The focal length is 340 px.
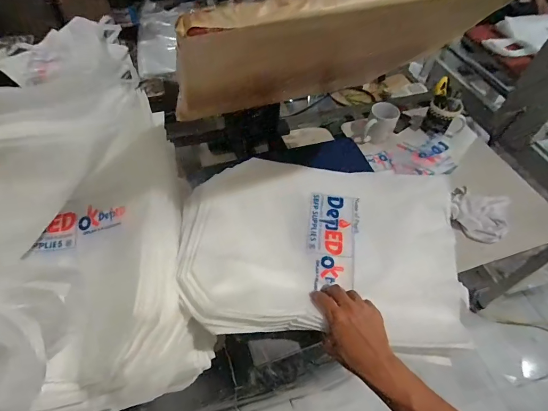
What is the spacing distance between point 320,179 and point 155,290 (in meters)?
0.375

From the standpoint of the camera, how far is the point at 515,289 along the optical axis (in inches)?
55.90

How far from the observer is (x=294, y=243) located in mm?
617

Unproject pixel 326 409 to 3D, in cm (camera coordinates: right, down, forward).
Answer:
(18.0, 70.2, 116.2)

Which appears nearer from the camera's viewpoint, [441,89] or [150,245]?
[150,245]

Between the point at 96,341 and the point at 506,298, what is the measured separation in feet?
5.078

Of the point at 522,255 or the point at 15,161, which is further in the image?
the point at 522,255

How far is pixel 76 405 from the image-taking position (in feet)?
1.496

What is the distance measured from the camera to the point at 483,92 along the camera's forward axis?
4.194 ft

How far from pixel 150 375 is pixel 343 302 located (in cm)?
30.0

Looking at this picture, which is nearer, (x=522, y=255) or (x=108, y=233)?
(x=108, y=233)

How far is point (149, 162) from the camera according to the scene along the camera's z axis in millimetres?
572

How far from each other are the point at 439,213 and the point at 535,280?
3.749ft

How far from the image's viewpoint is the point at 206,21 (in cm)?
28.4

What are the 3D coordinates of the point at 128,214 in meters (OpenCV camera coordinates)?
(-0.231, 0.015, 0.528)

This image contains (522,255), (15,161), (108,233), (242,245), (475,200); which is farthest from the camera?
(522,255)

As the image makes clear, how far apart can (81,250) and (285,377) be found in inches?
28.06

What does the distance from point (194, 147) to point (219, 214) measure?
368 mm

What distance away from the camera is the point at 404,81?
116.8cm

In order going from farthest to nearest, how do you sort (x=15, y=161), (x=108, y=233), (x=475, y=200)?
(x=475, y=200)
(x=108, y=233)
(x=15, y=161)

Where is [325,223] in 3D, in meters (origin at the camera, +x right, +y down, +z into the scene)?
(0.097, 0.035, 0.640)

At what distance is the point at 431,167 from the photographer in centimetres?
96.2

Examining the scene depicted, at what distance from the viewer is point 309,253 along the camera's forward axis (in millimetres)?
611
